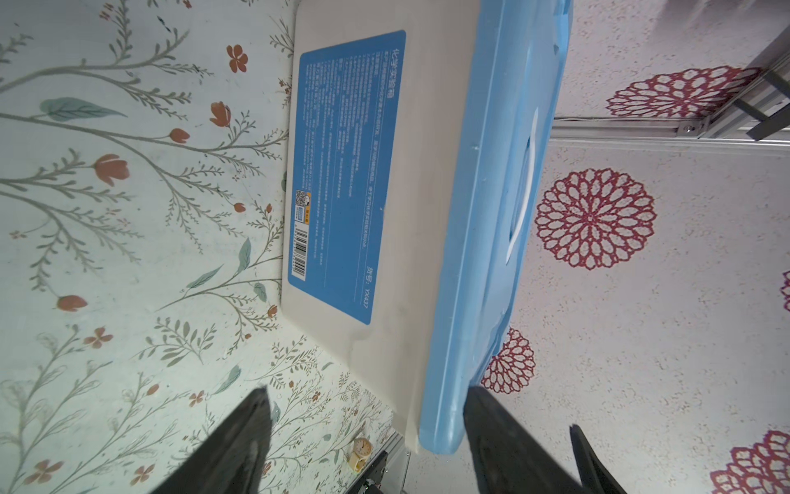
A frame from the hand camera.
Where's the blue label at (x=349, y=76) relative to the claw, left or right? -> left
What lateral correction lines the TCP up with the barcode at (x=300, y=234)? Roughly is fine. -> 59 mm to the left
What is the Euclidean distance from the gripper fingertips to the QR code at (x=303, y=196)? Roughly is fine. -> 174 mm
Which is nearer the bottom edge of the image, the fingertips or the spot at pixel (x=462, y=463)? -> the spot at pixel (x=462, y=463)
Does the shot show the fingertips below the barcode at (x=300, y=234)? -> yes
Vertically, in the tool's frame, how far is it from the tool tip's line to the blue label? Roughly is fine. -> 100 mm up
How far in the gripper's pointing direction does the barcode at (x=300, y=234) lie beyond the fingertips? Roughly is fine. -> 158 mm
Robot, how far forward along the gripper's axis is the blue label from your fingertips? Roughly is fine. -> 155 mm
